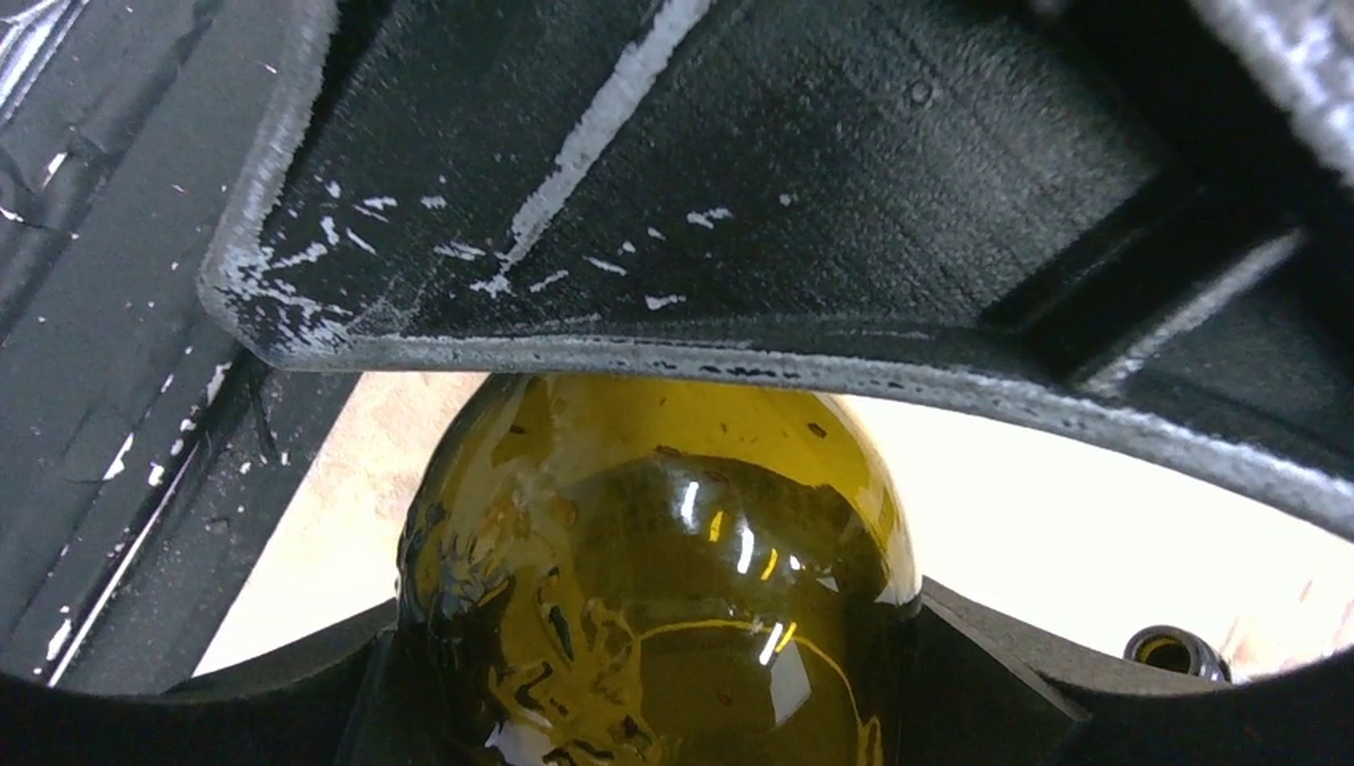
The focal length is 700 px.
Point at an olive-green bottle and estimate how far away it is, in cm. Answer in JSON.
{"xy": [660, 578], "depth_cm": 8.2}
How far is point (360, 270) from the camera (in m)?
0.068
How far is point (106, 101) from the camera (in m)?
0.153
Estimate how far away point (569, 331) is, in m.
0.067
